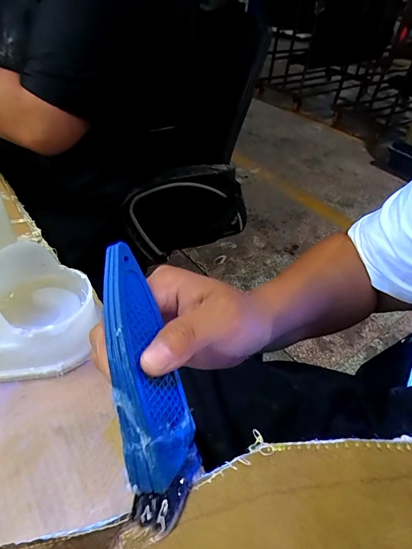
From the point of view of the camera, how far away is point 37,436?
0.915 feet

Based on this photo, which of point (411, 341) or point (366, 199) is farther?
point (366, 199)

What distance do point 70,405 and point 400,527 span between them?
0.25 meters

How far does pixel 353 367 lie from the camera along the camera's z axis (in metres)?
0.60

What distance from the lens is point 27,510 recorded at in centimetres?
24.3

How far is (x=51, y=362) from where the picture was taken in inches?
12.11

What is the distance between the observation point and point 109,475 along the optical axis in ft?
0.86

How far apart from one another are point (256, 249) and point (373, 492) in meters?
1.56

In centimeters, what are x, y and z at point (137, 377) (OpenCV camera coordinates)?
(-3.4, 5.1, 17.3)

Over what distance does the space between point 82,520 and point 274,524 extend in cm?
16.8

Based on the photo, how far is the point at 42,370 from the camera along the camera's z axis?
1.012 feet

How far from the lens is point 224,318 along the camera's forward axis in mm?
196

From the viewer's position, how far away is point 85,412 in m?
0.30

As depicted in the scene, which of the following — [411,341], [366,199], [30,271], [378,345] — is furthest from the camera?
[366,199]

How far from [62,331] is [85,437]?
0.284 feet

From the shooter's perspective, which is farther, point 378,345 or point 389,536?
point 378,345

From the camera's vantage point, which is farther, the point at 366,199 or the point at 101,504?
the point at 366,199

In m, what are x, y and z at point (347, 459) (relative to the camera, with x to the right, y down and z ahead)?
(0.059, 0.077, 0.146)

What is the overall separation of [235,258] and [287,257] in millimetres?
248

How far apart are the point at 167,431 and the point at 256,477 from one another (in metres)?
0.05

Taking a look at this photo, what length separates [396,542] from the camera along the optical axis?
13.3cm

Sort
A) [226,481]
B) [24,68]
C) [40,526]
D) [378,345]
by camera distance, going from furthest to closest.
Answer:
1. [378,345]
2. [24,68]
3. [40,526]
4. [226,481]

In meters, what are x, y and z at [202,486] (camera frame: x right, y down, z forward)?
(-0.002, 0.101, 0.168)
